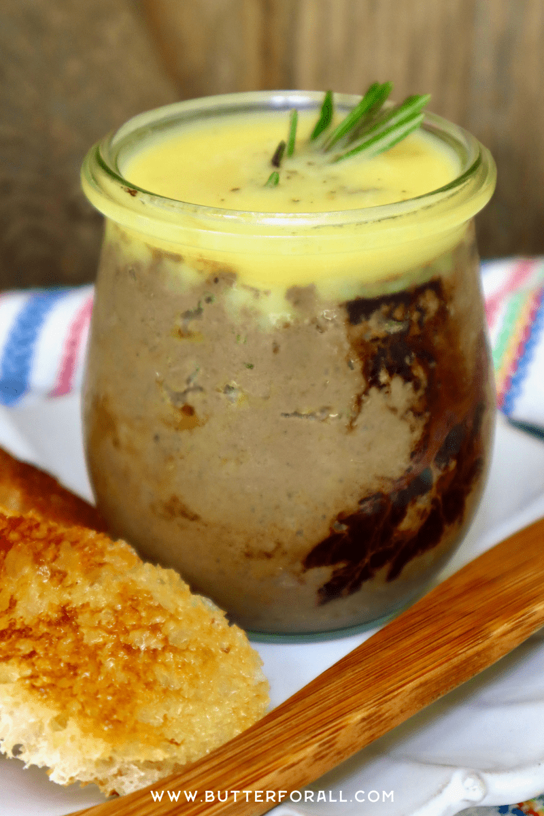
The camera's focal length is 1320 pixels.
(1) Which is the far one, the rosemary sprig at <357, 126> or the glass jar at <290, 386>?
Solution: That's the rosemary sprig.
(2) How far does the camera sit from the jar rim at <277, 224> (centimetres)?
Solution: 20.3 centimetres from the camera.
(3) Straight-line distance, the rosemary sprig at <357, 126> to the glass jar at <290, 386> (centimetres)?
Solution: Roughly 6.0 centimetres in a straight line.
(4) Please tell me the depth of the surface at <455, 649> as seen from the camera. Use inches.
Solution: Approximately 8.7 inches.
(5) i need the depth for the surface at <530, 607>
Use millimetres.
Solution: It's 229 millimetres away.
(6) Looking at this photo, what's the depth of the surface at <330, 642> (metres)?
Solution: I'd estimate 0.239 metres.
